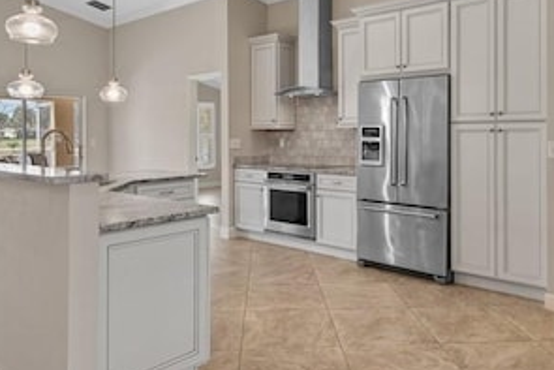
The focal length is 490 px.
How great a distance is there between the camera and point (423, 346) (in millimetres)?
3131

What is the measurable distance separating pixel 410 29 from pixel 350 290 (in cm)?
238

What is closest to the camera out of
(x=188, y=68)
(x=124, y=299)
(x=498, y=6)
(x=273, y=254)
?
(x=124, y=299)

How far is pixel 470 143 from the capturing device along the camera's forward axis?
13.4 ft

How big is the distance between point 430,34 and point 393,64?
0.45m

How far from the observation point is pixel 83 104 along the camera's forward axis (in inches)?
319

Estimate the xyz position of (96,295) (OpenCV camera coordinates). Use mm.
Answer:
(-734, 442, 2085)

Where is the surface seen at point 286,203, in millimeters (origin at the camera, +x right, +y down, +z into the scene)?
(113, 192, 5667)

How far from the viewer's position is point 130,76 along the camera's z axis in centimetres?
796

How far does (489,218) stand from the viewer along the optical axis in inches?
159

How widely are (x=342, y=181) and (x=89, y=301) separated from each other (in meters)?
3.46

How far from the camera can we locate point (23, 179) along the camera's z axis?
2.10m

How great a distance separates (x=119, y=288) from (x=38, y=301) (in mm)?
338

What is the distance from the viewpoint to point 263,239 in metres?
6.09

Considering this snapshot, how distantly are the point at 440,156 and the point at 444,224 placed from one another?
58cm

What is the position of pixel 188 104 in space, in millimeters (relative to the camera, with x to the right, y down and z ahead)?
(-1270, -1189, 7047)

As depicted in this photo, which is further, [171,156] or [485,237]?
[171,156]

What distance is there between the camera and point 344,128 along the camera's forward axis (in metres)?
5.79

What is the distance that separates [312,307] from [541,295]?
1.79 m

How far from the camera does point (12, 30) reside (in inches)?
97.2

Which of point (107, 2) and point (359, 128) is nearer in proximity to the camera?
point (359, 128)

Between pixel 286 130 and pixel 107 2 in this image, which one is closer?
pixel 286 130

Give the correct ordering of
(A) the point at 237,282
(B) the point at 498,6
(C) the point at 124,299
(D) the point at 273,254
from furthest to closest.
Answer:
(D) the point at 273,254 > (A) the point at 237,282 > (B) the point at 498,6 > (C) the point at 124,299
